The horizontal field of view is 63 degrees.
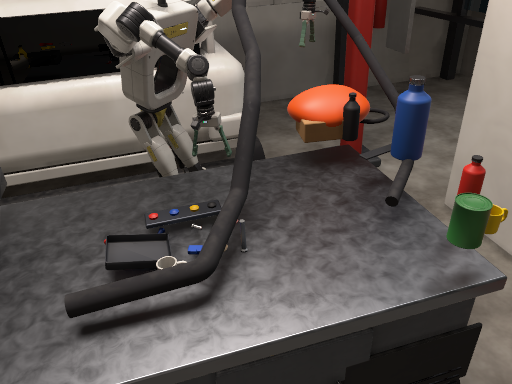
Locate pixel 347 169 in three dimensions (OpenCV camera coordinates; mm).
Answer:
(438, -108, 2007)

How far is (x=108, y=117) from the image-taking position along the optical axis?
2752 millimetres

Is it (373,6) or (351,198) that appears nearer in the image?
(351,198)

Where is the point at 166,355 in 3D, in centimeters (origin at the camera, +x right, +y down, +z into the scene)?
(-24.5, 44.8, 114.9)

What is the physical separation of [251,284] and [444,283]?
616mm

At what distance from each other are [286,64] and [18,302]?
14.236 ft

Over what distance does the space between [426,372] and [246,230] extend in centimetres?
85.2

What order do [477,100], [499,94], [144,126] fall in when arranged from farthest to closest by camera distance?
[477,100] → [499,94] → [144,126]

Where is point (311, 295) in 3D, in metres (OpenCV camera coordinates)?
(0.174, 0.325, 1.316)

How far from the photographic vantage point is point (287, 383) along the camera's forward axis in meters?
1.342

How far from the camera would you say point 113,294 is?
120.7 cm

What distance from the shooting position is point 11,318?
1291mm

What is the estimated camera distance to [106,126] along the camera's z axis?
2776 millimetres

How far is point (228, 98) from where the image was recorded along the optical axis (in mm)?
2926

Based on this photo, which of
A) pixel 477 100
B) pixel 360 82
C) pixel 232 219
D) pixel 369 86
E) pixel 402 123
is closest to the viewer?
pixel 232 219

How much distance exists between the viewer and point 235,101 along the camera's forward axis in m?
2.966

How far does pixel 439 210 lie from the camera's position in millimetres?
3036

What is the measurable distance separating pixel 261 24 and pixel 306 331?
4246mm

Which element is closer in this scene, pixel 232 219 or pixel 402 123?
pixel 232 219

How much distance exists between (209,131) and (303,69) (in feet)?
8.527

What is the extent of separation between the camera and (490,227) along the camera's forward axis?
130.9 centimetres

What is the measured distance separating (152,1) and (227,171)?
0.884 metres
